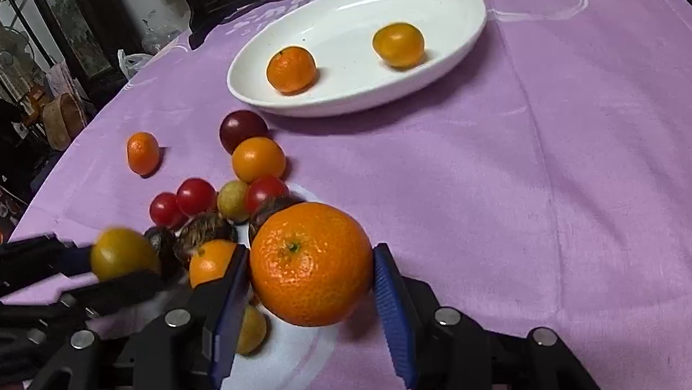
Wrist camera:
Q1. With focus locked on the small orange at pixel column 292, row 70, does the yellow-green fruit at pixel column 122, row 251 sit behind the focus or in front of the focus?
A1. In front of the focus.

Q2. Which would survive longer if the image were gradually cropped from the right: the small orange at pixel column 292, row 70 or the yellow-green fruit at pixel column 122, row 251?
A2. The yellow-green fruit.

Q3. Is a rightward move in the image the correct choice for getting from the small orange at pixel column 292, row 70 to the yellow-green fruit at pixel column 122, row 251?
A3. No.

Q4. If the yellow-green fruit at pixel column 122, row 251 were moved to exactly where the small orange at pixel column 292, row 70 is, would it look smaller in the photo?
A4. Yes.

